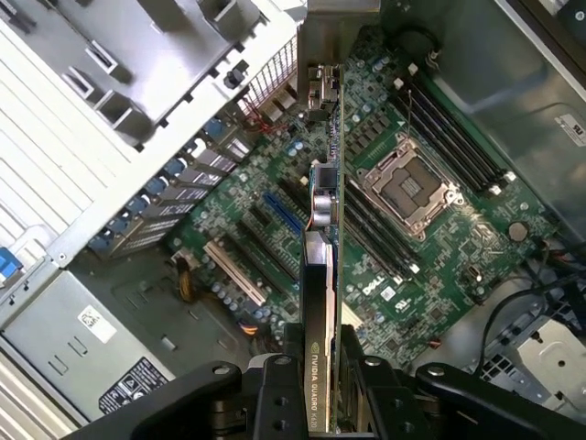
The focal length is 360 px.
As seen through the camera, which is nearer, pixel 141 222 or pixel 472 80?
pixel 141 222

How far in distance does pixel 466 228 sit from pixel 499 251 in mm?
44

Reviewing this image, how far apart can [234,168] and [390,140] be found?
0.17 m

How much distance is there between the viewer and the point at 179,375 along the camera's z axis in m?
0.26

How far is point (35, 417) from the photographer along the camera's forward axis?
24.6 centimetres

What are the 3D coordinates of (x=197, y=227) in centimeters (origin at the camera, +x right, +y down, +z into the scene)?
(-10.2, 0.4, 38.5)

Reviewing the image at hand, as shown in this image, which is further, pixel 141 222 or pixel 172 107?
pixel 172 107

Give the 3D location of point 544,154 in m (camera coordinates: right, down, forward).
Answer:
(0.225, -0.062, 0.321)

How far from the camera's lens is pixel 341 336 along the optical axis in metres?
0.15

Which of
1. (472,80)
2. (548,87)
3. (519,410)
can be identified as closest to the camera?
(519,410)

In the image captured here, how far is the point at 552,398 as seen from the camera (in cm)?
31.0

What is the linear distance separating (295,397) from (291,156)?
30.8cm

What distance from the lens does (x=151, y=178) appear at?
0.24 meters

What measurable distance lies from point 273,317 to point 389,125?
238mm

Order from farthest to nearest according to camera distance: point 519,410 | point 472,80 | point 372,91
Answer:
point 372,91 → point 472,80 → point 519,410

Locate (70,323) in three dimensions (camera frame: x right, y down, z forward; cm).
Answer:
(-15.3, 6.8, 24.7)

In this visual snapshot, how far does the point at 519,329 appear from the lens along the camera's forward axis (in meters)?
0.40

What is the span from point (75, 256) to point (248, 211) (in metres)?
0.18

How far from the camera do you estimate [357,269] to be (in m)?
0.39

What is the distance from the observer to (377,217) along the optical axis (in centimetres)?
38.0

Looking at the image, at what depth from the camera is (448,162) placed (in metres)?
0.37

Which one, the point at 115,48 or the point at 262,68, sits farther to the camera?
the point at 115,48

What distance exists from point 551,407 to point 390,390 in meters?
0.31
